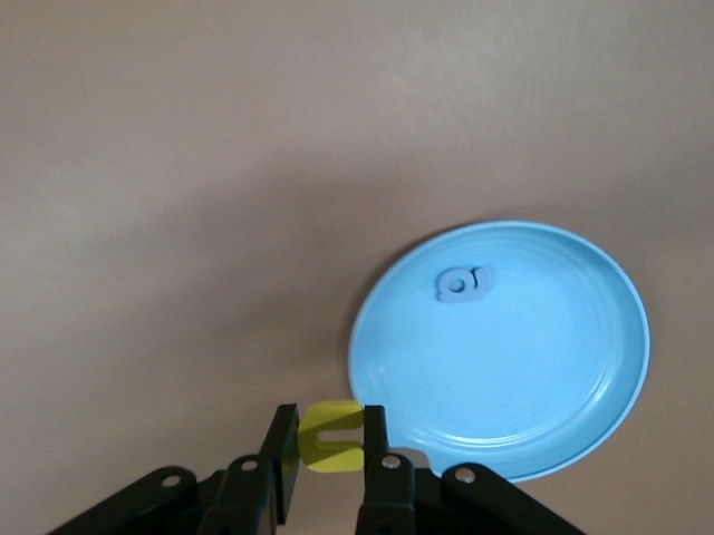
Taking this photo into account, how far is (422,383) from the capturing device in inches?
12.62

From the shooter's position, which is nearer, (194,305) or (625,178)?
(625,178)

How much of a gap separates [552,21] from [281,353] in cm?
28.0

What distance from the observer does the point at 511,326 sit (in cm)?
30.5

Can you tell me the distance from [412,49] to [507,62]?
0.058 metres

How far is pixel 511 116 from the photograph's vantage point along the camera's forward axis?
0.876 feet

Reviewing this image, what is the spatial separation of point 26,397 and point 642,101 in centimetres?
49.5

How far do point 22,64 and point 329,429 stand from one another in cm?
30.2

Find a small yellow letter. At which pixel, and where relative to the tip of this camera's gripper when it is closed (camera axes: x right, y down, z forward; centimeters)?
(333, 438), offset (0.1, 0.2, -0.6)

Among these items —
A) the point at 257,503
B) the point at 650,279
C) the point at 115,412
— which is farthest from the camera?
the point at 115,412

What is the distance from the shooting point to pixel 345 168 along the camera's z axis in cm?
28.2

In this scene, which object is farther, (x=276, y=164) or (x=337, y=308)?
(x=337, y=308)

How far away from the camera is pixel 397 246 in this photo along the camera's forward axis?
0.969 ft

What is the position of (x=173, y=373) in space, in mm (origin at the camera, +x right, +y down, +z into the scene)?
(-144, 81, 333)

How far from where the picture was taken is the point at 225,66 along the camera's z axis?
267 mm

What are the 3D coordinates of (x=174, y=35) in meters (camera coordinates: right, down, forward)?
(-0.114, -0.144, 0.263)

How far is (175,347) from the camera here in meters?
0.326

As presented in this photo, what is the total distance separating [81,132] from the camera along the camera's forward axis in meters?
0.283
